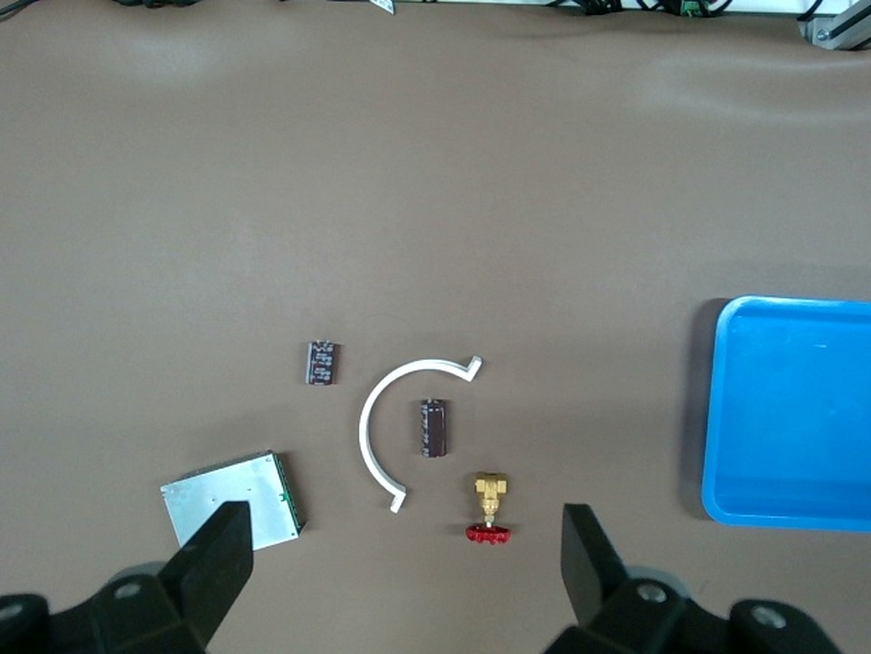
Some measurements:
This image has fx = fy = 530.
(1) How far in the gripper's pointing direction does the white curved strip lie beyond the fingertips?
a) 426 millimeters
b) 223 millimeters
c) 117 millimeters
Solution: a
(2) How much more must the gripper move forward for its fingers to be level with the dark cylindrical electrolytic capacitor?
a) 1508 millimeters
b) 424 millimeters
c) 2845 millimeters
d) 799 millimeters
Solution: b
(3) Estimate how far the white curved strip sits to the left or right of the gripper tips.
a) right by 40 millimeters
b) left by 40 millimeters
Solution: a
